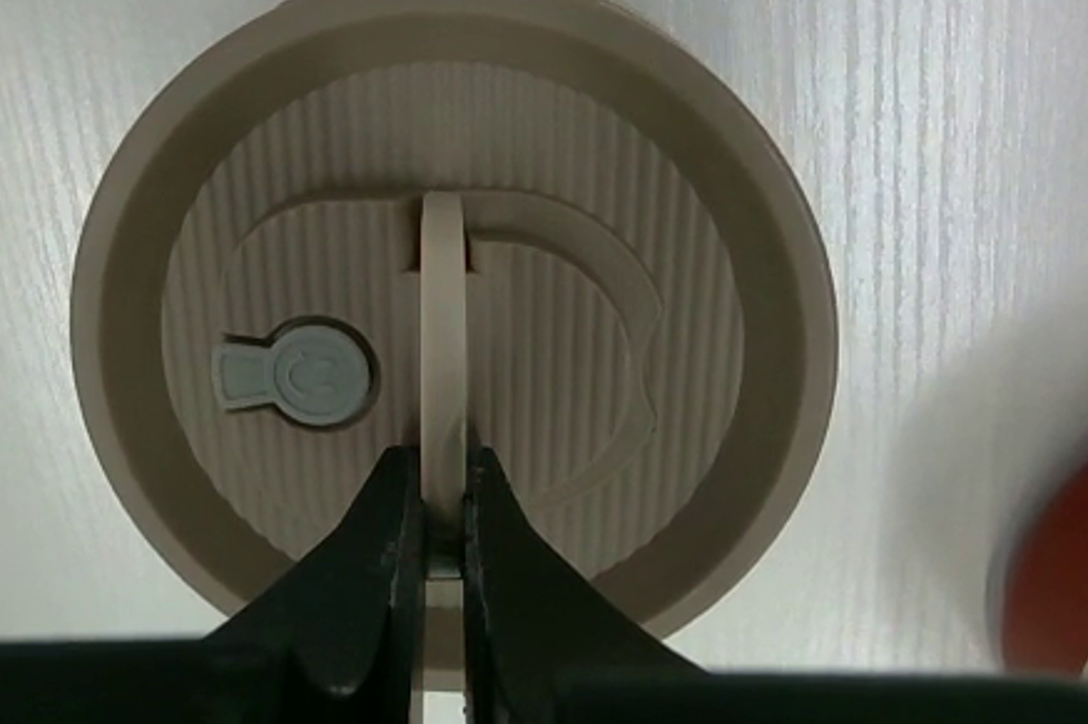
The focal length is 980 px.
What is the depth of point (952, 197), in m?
0.198
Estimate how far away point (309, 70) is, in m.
0.133
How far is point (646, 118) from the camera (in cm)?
13.4
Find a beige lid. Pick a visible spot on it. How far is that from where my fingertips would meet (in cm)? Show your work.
Where the fingertips would meet: pixel (439, 470), depth ≈ 14.9 cm
Beige lid: pixel (651, 279), depth ≈ 14.2 cm
Ahead = object depth - fingertip depth = 14.2 - 14.9 = -0.7 cm
Right of the fingertips ≈ 3.1 cm
Down from the fingertips ≈ -2.9 cm
Straight-line distance = sqrt(ahead^2 + right^2 + down^2) = sqrt((-0.7)^2 + 3.1^2 + (-2.9)^2) = 4.3 cm
